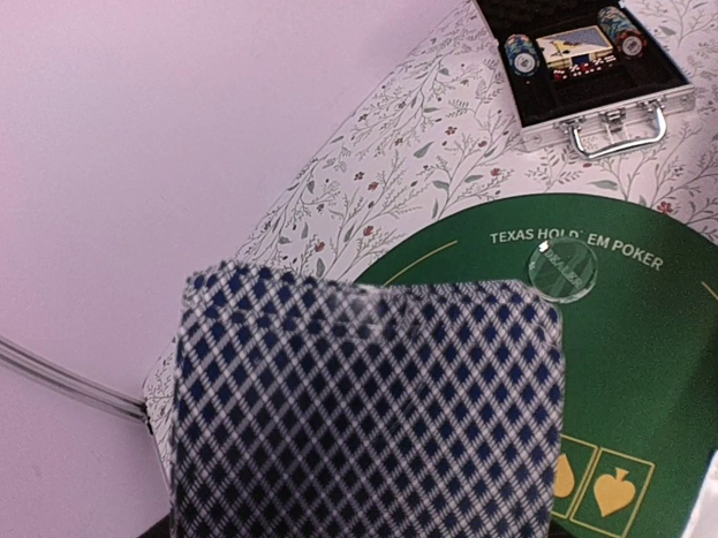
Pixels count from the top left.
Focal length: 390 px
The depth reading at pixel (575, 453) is 22.8 centimetres.
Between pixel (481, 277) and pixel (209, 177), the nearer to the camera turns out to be pixel (481, 277).
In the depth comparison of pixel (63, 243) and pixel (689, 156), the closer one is pixel (689, 156).
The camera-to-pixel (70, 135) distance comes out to 40.9 centimetres.
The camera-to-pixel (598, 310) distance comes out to 26.9 centimetres.
